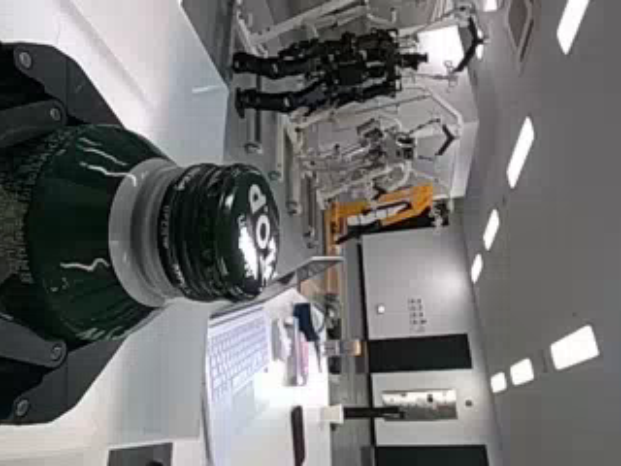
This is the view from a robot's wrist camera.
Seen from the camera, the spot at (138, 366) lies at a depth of 1 ft.
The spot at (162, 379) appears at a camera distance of 1 ft.
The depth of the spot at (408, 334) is 25 ft.
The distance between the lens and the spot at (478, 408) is 23 ft.
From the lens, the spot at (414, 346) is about 25 ft away.
